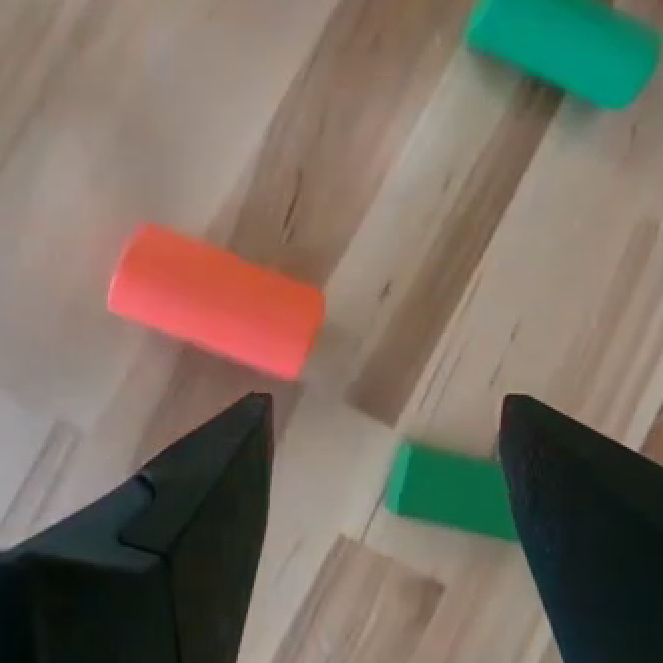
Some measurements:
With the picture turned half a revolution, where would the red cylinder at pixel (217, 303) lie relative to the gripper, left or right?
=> Right
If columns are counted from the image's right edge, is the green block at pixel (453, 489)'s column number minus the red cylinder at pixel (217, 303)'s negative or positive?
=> Negative
